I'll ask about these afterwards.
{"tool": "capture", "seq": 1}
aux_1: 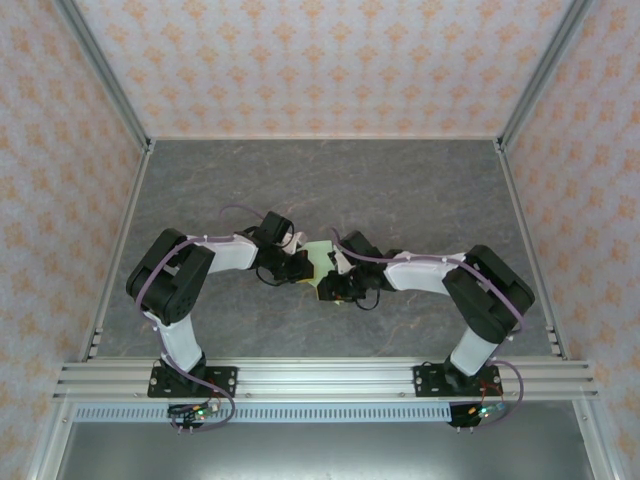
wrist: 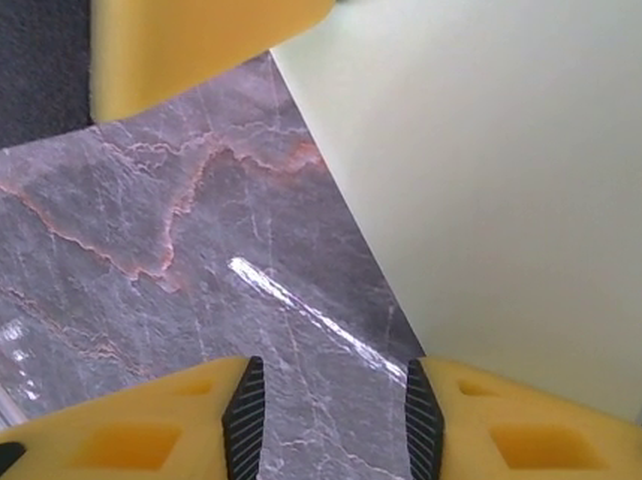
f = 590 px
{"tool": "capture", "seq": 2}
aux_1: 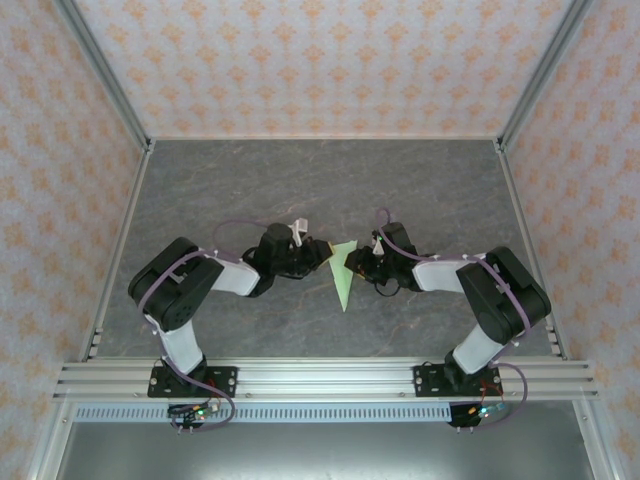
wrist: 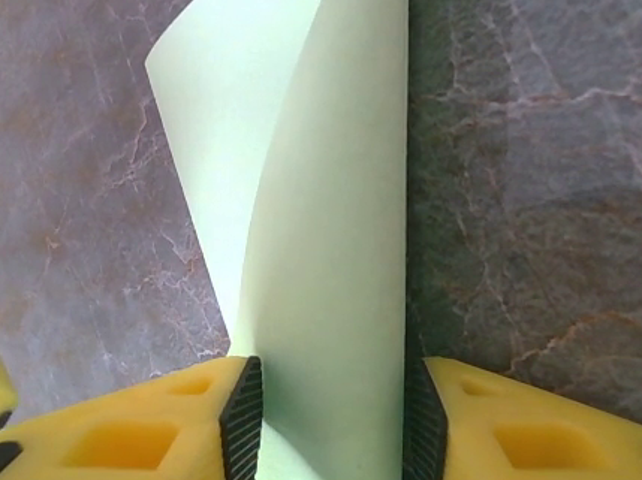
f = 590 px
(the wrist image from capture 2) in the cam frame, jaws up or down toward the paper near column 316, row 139 up
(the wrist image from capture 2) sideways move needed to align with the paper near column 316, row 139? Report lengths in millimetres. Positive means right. -3
